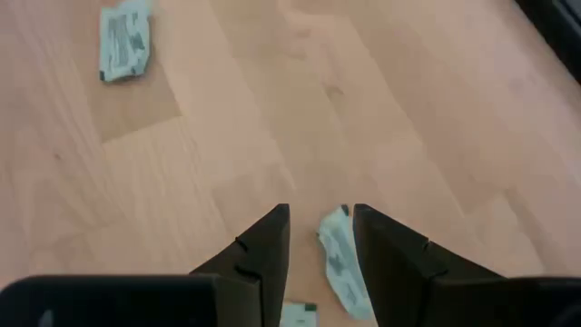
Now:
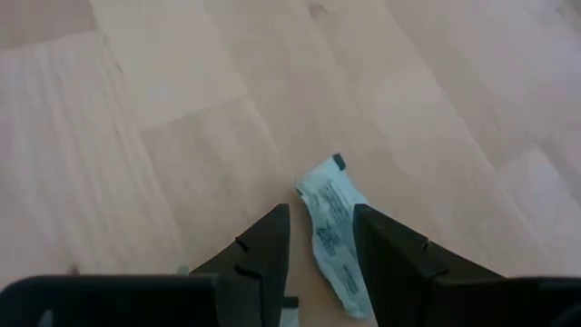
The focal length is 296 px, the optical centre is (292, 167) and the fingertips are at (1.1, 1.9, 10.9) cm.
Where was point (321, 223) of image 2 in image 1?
[332, 255]
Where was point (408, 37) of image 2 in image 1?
[402, 109]
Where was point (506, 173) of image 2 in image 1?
[473, 216]
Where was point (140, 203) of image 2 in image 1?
[213, 239]
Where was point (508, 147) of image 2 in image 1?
[477, 196]
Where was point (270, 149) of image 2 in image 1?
[297, 202]
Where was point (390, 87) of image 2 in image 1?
[386, 151]
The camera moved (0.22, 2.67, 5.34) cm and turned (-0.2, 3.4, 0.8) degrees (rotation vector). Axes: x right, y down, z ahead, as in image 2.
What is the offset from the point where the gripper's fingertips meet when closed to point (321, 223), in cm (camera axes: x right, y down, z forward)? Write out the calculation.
In image 1: (332, 255)
Lens distortion: small
Without the rotation = (332, 255) rotated by (0.2, -3.4, -0.8) degrees = (315, 253)
Shift in y = 253 − 223 = 30 px
Pixels from centre = 253 − 167 = 86 px
Depth = (focal length × move down − pixels from centre × move ahead) ÷ shift = (296 × 2.67 − 86 × 5.34) ÷ 30 = (790.32 − 459.24) ÷ 30 = 331.08 ÷ 30 = 11.0 cm
Right of the camera = (x − centre x) × depth ÷ focal length = (321 − 292) × 11.0 ÷ 296 = 1.1 cm
Down from the camera = (y − centre y) × depth ÷ focal length = (223 − 167) × 11.0 ÷ 296 = 2.1 cm
From the fingertips = (right, down, depth) − fingertips = (1.1, 2.1, 11.0) − (1.1, 1.9, 10.9) = (0.0, 0.2, 0.1) cm
Between the fingers? yes
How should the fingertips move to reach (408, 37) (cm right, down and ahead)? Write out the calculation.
In image 1: (402, 109)
Lens distortion: small
Without the rotation = (402, 109) rotated by (0.2, -3.4, -0.8) degrees = (382, 108)
Shift in y = 108 − 37 = 71 px
Pixels from centre = 108 − 167 = -59 px
Depth = (focal length × move down − pixels from centre × move ahead) ÷ shift = (296 × 2.67 − (-59) × 5.34) ÷ 71 = (790.32 − (-315.06)) ÷ 71 = 1105.38 ÷ 71 = 15.6 cm
Right of the camera = (x − centre x) × depth ÷ focal length = (408 − 292) × 15.6 ÷ 296 = 6.1 cm
Down from the camera = (y − centre y) × depth ÷ focal length = (37 − 167) × 15.6 ÷ 296 = -6.9 cm
From the fingertips = (right, down, depth) − fingertips = (6.1, -6.9, 15.6) − (1.1, 1.9, 10.9) = (5.0, -8.8, 4.7) cm
Between the fingers? no
